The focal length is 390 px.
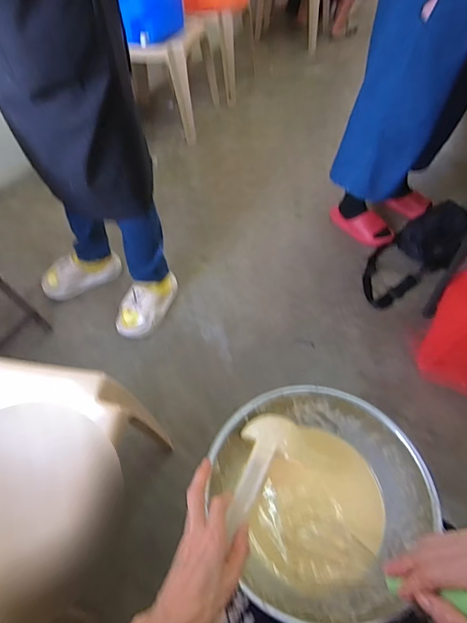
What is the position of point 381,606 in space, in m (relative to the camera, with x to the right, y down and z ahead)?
(0.148, 0.295, 0.406)

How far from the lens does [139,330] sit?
49.39 inches

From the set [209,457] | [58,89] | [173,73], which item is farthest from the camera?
[173,73]

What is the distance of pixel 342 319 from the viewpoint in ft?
4.31

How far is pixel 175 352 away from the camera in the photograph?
1228mm

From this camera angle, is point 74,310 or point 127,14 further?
point 127,14

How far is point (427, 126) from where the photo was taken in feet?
3.88

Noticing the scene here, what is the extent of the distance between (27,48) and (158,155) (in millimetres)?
1384

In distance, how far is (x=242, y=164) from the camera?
1889 millimetres

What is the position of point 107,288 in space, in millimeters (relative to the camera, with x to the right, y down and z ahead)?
(-485, -91, 1479)

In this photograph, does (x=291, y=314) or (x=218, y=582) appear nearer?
(x=218, y=582)

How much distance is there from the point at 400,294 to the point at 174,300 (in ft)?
2.58

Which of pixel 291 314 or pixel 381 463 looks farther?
pixel 291 314

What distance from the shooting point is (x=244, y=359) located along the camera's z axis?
4.074 feet

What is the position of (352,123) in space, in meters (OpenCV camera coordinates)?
(0.383, -0.612, 1.250)

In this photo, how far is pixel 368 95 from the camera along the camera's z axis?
3.803 ft

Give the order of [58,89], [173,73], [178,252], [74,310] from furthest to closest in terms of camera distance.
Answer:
[173,73] → [178,252] → [74,310] → [58,89]

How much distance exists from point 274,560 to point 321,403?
200 mm

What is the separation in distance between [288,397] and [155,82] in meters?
2.41

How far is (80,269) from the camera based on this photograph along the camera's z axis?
1.35m

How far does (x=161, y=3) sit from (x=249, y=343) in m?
1.63

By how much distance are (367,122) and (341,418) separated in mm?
1024

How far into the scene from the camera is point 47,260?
1.52 metres
